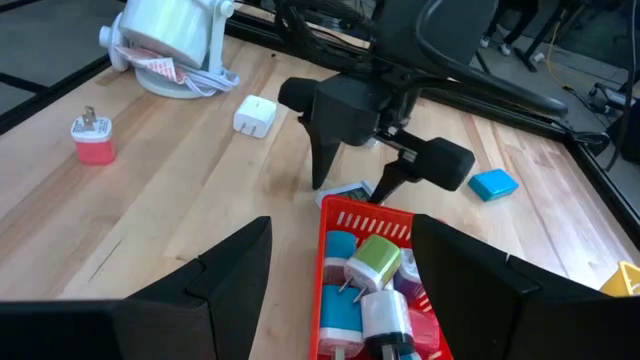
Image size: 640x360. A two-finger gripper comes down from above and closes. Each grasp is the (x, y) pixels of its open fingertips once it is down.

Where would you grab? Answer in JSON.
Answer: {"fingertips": [[62, 140], [127, 140]]}

